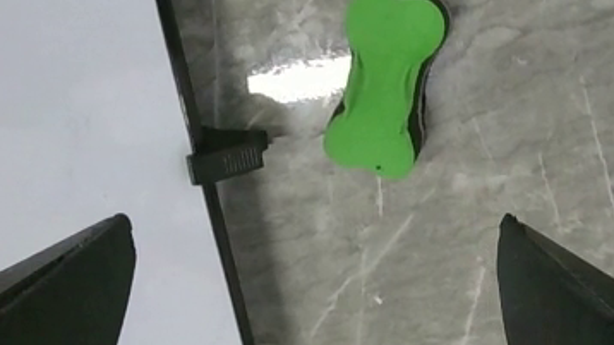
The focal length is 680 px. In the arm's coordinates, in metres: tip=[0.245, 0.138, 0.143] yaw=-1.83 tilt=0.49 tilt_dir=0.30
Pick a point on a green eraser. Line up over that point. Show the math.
Green eraser: at (397, 30)
Where the gripper would land: (410, 71)
Offset right in the picture ≈ -0.006 m
Offset up in the picture ≈ 0.015 m
Picture right, in the arm's axes = (cos(yaw), sin(yaw)) = (cos(-1.83), sin(-1.83)) = (-0.256, -0.967)
Picture up, in the arm's axes = (-sin(yaw), cos(yaw)) = (0.967, -0.256)
Move = offset right * picture right + offset up * picture up = -0.006 * (-0.256, -0.967) + 0.015 * (0.967, -0.256) = (0.016, 0.002) m
New position = tip + move = (0.245, 0.138) + (0.016, 0.002) = (0.261, 0.140) m
Length of the move = sqrt(0.016^2 + 0.002^2) = 0.016 m
Lined up before moving (within 0.02 m)? 0.016 < 0.02, so yes
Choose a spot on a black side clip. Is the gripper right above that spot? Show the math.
Black side clip: at (228, 153)
Where the gripper would land: (410, 71)
Offset right in the picture ≈ -0.072 m
Offset up in the picture ≈ -0.039 m
Picture right, in the arm's axes = (cos(yaw), sin(yaw)) = (cos(-1.83), sin(-1.83)) = (-0.256, -0.967)
Picture up, in the arm's axes = (-sin(yaw), cos(yaw)) = (0.967, -0.256)
Move = offset right * picture right + offset up * picture up = -0.072 * (-0.256, -0.967) + (-0.039) * (0.967, -0.256) = (-0.019, 0.080) m
New position = tip + move = (0.245, 0.138) + (-0.019, 0.080) = (0.226, 0.218) m
Length of the move = sqrt((-0.019)^2 + 0.080^2) = 0.082 m
Lined up (within 0.02 m)? 0.082 >= 0.02, so no
